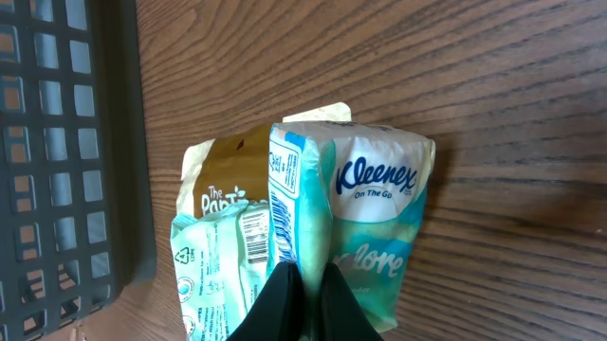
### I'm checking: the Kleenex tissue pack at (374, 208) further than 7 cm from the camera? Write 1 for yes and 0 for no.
1

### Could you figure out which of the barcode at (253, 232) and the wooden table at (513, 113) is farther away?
the barcode

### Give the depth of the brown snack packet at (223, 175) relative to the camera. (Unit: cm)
18.9 cm

